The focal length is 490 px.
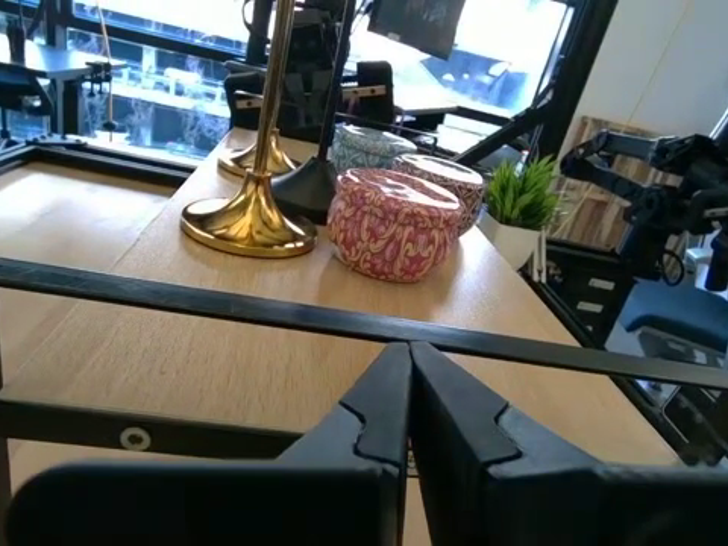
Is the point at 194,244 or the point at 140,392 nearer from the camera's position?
the point at 140,392

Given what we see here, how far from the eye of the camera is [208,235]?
232mm

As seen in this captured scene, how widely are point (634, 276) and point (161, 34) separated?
340.6 centimetres

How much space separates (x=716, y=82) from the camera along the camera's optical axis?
3.032 m

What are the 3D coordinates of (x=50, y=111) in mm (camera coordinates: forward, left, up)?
(2062, 1334, 688)

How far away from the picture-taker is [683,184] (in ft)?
2.587

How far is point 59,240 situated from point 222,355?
0.445 m

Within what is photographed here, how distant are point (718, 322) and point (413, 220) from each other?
179.9 cm

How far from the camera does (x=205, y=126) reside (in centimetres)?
348.4

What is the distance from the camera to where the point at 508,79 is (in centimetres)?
354.5

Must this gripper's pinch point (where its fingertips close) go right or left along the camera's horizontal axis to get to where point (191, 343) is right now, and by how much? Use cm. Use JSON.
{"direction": "left", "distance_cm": 6.3}

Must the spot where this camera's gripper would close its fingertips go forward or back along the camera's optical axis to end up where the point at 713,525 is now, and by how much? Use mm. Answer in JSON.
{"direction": "back", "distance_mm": 74}

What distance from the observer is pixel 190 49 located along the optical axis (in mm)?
3306

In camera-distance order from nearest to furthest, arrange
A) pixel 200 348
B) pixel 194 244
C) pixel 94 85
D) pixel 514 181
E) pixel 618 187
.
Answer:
1. pixel 200 348
2. pixel 194 244
3. pixel 514 181
4. pixel 618 187
5. pixel 94 85

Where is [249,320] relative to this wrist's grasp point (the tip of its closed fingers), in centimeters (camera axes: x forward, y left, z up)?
(0.8, 3.7, 0.9)

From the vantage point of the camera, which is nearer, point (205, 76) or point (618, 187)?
point (618, 187)

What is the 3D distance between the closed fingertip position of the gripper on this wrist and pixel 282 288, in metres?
0.112

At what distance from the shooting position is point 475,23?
335.4 cm

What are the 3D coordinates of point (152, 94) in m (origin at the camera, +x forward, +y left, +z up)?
(3.355, 1.457, 1.227)

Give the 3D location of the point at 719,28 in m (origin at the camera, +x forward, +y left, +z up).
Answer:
(2.909, -2.107, 1.452)

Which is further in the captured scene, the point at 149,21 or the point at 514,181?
the point at 149,21

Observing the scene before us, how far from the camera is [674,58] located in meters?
2.989

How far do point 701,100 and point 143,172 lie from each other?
3525mm

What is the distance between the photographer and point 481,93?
11.739ft

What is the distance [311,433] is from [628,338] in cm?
196.1

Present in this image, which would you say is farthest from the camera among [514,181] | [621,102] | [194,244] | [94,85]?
[621,102]

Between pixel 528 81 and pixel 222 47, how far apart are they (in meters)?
2.171
